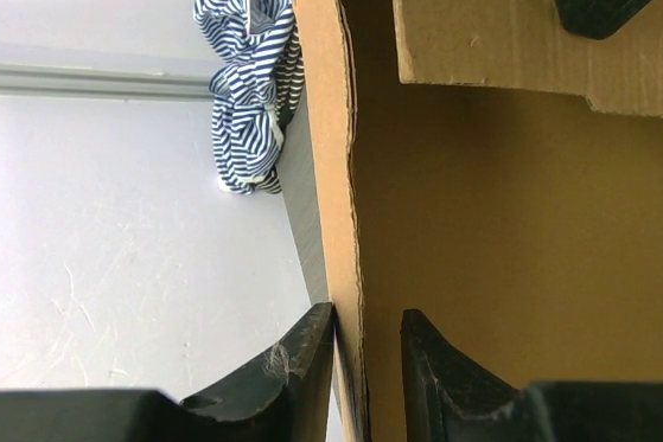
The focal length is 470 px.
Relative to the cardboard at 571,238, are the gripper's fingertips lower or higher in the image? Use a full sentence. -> The gripper's fingertips are lower in the image.
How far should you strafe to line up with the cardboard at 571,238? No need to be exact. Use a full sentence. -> In the left-right direction, the cardboard at 571,238 is displaced from the claw by 8 cm to the right.
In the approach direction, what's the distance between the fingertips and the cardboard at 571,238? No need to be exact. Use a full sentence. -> Measured along the approach axis, the fingertips are short of the cardboard at 571,238 by 4 cm.
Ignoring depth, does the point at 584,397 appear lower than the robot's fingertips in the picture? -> Yes.
